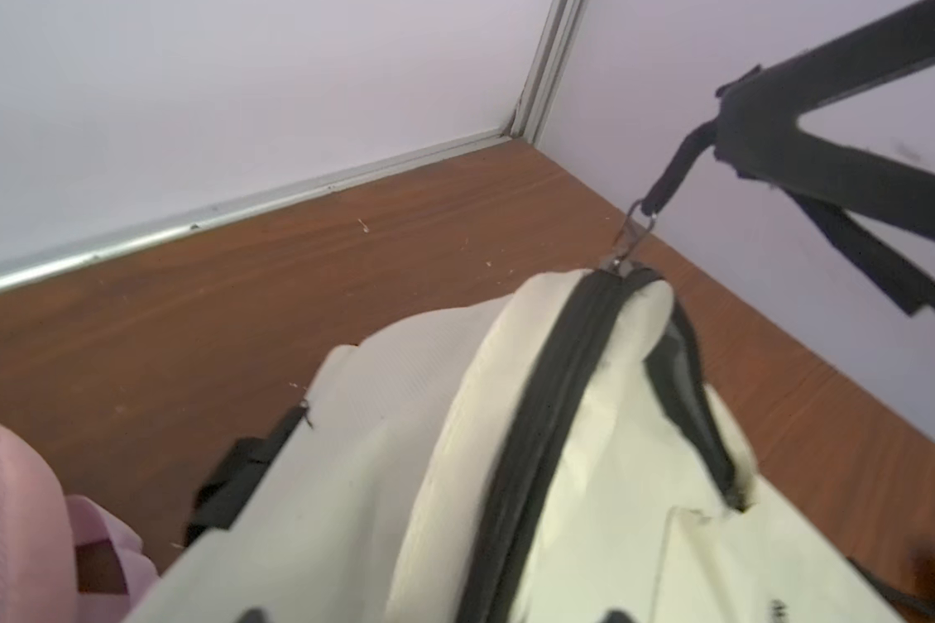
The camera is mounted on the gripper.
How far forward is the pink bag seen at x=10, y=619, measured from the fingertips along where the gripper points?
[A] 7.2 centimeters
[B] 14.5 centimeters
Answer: A
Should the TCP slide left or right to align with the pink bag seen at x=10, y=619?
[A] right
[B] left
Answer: B
